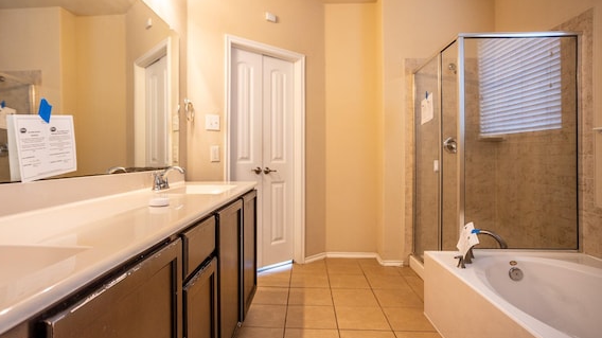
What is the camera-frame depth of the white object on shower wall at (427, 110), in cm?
273.7
